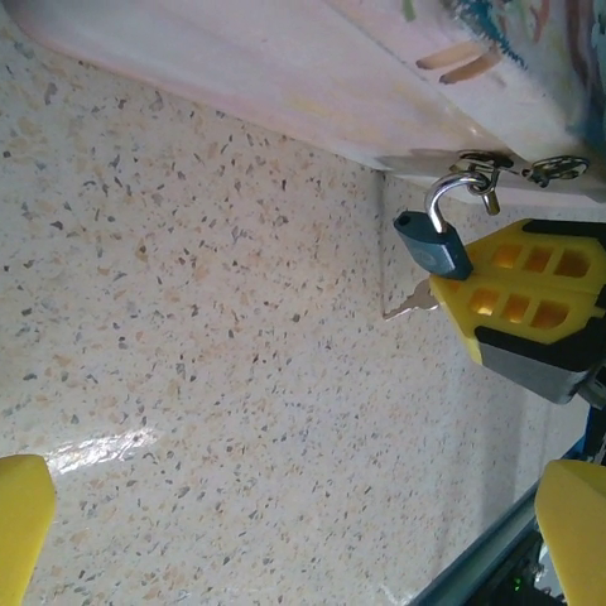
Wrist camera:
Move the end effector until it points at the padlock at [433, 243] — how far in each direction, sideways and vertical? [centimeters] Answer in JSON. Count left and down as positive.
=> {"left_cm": -4.8, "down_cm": -1.4}
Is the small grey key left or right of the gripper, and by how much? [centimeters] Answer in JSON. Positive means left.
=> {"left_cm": -5.9}
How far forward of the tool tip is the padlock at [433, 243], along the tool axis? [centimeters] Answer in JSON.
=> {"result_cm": 9.4}
